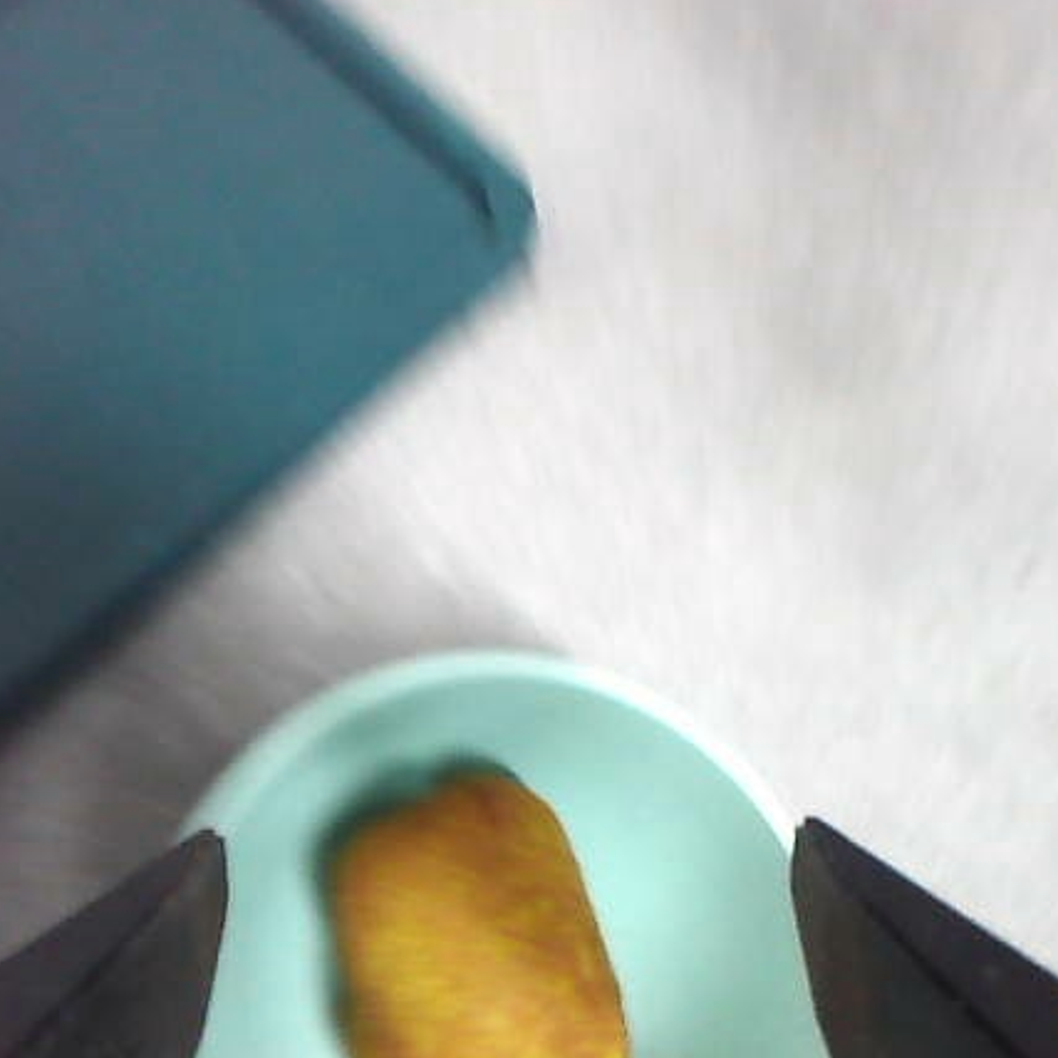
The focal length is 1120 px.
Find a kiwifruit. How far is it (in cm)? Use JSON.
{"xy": [476, 970], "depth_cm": 19.9}
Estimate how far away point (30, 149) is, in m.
0.286
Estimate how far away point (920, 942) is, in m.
0.093
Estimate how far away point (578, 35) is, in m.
0.330
